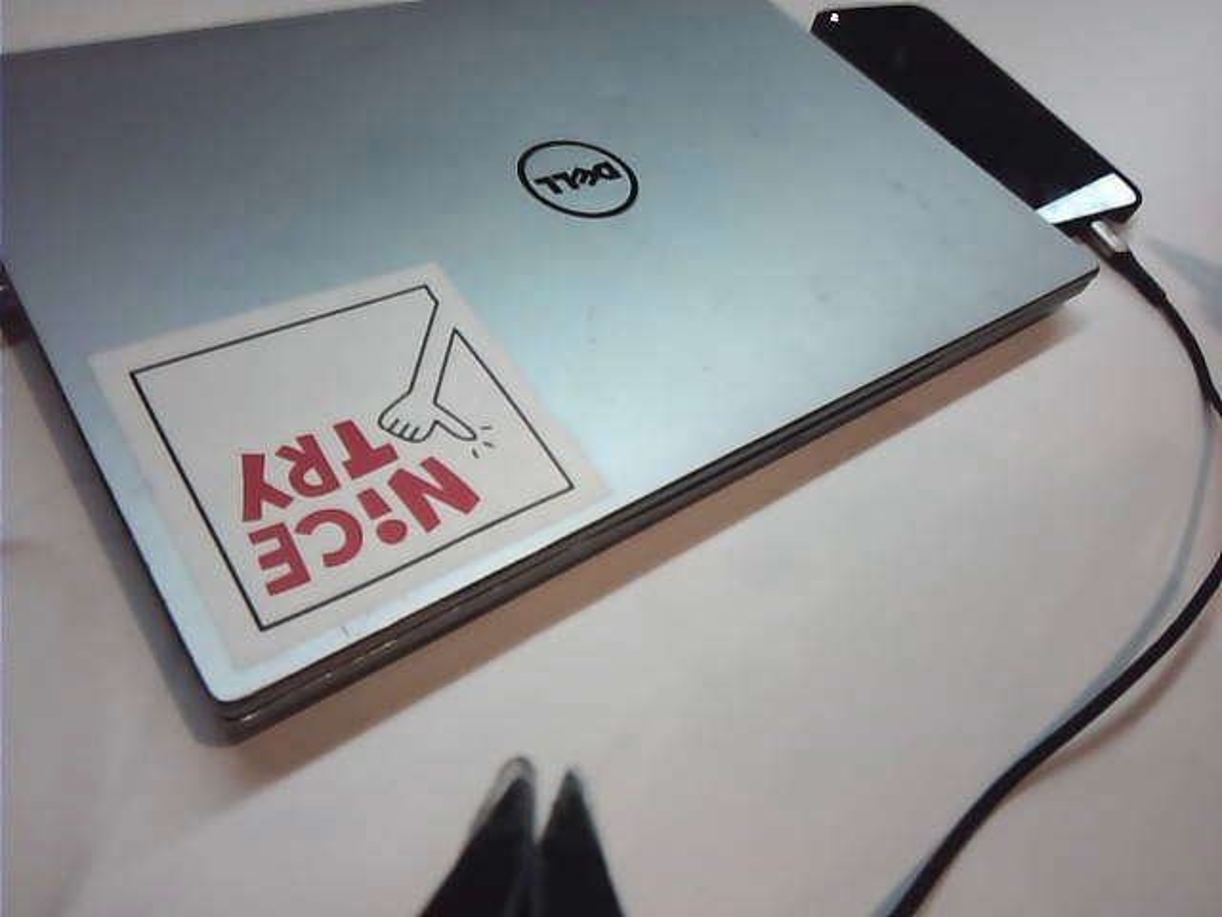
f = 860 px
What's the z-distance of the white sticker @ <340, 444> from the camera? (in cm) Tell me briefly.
The range from the camera to the white sticker @ <340, 444> is 20.5 cm.
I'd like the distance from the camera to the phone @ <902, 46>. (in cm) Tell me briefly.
In camera coordinates, the phone @ <902, 46> has a depth of 42.1 cm.
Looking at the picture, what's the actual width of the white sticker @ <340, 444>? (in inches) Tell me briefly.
For the white sticker @ <340, 444>, the width is 3.5 in.
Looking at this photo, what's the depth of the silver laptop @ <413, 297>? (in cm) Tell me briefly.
Measured from the camera, the silver laptop @ <413, 297> is 24.0 cm away.
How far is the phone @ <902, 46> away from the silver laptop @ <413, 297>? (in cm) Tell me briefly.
The phone @ <902, 46> and the silver laptop @ <413, 297> sit about 30.6 cm from each other.
